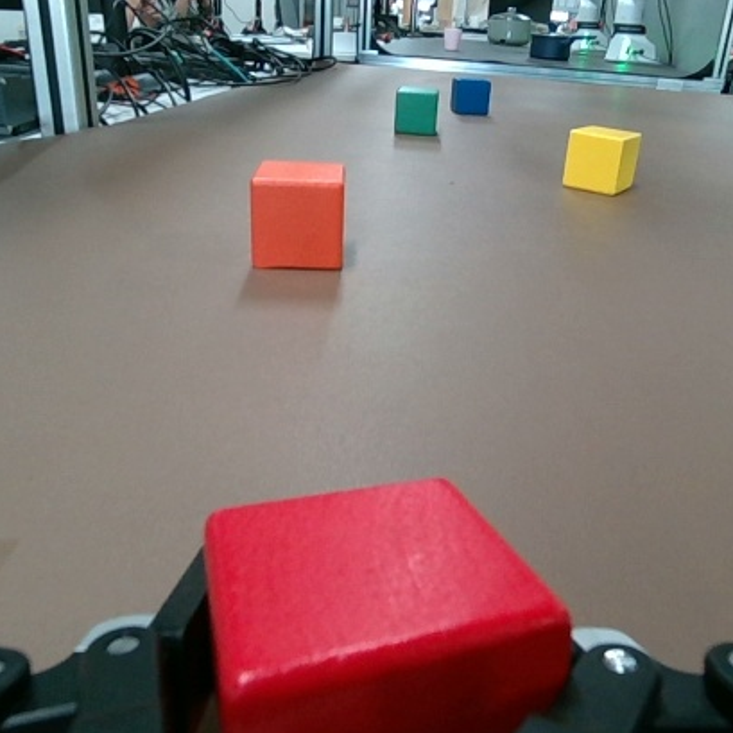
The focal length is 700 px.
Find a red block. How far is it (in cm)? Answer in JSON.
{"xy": [377, 613], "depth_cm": 9.8}
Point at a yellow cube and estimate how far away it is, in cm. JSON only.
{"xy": [599, 155], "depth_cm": 59.0}
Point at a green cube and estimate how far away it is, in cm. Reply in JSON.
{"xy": [416, 103], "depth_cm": 81.7}
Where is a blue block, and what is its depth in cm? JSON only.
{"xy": [468, 92], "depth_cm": 102.3}
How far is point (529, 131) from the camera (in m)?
0.91
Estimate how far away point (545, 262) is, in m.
0.42
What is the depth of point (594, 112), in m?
1.18
